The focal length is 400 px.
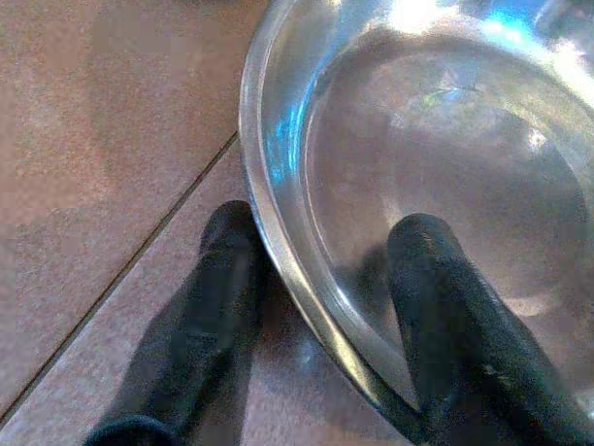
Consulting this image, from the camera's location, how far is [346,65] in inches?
5.25

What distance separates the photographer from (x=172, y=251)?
103mm

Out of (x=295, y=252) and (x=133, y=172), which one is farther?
(x=133, y=172)

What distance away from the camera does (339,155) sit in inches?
4.81

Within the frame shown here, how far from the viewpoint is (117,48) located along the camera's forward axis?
136 millimetres

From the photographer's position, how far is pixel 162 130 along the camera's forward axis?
123mm

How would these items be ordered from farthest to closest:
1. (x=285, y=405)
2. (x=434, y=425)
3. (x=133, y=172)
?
(x=133, y=172) > (x=285, y=405) > (x=434, y=425)

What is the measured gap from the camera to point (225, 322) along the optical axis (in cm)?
6.5

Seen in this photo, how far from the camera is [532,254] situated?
12.4cm

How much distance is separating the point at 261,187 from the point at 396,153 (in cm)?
5.7

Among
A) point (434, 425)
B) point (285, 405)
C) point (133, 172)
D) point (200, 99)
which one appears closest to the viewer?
point (434, 425)

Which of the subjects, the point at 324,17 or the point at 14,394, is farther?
the point at 324,17

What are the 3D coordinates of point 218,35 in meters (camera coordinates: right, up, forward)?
(-0.031, 0.074, 0.154)

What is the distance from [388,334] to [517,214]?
67mm

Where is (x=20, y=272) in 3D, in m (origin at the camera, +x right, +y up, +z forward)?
(-0.063, -0.011, 0.089)

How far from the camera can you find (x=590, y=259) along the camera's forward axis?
127mm

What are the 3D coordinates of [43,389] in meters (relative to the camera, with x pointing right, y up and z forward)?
(-0.052, -0.034, 0.079)

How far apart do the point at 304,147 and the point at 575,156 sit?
0.106 meters

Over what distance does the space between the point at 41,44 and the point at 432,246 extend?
0.134 meters

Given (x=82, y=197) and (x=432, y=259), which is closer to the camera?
(x=432, y=259)

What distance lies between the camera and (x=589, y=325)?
11.6cm

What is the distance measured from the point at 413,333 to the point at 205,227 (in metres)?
0.061
